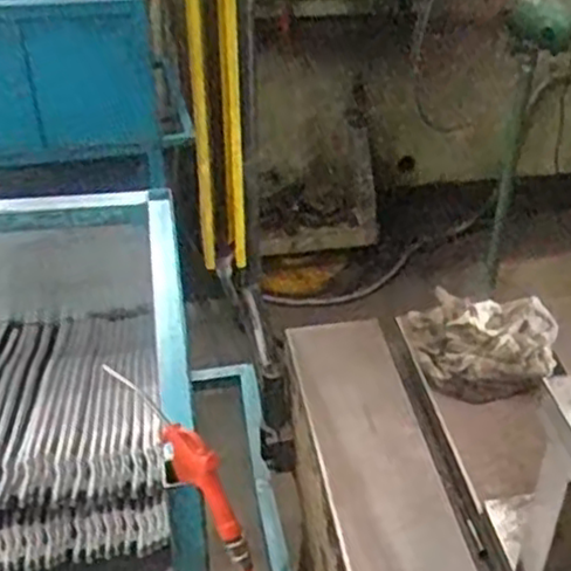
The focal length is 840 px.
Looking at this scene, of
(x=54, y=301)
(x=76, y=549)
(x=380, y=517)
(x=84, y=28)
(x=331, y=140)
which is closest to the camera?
(x=380, y=517)

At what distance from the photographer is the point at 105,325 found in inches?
58.51

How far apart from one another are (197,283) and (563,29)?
122.9 cm

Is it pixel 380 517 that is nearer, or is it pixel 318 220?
pixel 380 517

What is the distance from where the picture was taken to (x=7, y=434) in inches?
48.06

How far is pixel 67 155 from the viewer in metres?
2.466

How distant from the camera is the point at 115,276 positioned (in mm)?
1426

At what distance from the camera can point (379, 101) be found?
9.480 ft

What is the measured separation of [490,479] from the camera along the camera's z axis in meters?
0.813

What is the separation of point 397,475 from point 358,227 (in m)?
2.180

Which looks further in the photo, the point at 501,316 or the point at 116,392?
the point at 116,392

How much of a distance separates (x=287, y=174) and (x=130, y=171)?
0.565 metres

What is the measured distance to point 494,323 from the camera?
0.971 meters

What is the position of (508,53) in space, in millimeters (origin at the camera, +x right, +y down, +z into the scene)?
(577, -601, 2158)

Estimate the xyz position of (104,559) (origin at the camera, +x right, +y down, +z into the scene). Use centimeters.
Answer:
(-25.8, 39.3, 120.8)

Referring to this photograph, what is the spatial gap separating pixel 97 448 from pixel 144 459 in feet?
0.224

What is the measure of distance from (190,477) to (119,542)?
0.402 m

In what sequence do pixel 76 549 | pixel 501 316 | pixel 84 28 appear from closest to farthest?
pixel 501 316, pixel 76 549, pixel 84 28

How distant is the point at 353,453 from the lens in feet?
2.762

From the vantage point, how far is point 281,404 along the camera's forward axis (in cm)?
101.9

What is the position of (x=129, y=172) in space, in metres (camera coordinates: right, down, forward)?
(-0.473, -0.343, 2.622)

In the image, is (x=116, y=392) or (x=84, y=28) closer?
(x=116, y=392)

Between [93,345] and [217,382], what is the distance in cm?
28.3
